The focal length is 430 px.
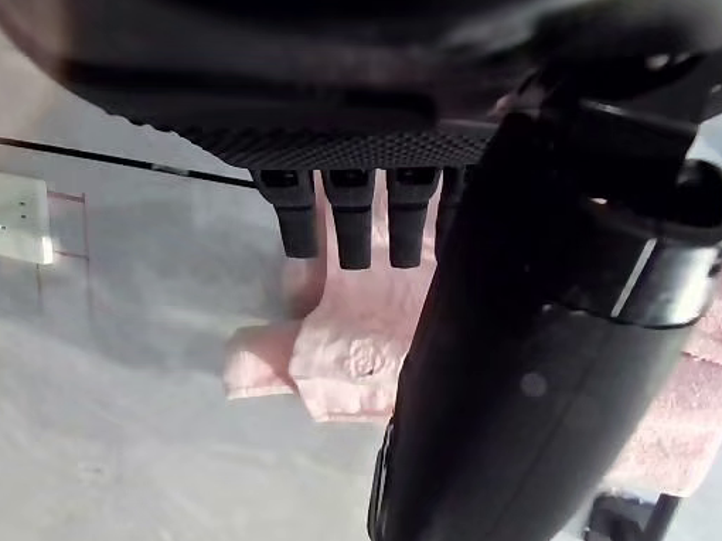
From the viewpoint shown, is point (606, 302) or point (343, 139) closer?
point (606, 302)

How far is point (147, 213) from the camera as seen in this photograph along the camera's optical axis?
40.6 centimetres

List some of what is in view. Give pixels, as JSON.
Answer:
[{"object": "towel", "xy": [354, 356]}]

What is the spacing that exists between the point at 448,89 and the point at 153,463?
53.1 cm

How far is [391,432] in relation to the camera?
7.3cm

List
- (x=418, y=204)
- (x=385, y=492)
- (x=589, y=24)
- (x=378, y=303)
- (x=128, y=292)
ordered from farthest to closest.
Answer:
(x=128, y=292) → (x=378, y=303) → (x=418, y=204) → (x=385, y=492) → (x=589, y=24)

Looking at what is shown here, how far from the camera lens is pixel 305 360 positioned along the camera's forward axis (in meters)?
0.29

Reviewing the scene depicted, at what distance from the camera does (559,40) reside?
0.146 feet

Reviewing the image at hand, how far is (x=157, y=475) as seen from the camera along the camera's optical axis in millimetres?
477

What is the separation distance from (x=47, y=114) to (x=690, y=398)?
545mm

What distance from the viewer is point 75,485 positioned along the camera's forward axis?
1.667 feet

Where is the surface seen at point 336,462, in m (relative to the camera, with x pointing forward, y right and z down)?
(0.413, -0.025, 0.187)

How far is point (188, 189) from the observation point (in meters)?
0.39

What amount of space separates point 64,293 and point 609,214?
518mm

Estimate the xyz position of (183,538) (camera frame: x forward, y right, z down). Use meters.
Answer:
(0.489, -0.197, 0.300)

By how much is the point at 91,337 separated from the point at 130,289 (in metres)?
0.08

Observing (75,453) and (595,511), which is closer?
(595,511)

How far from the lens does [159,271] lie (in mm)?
413
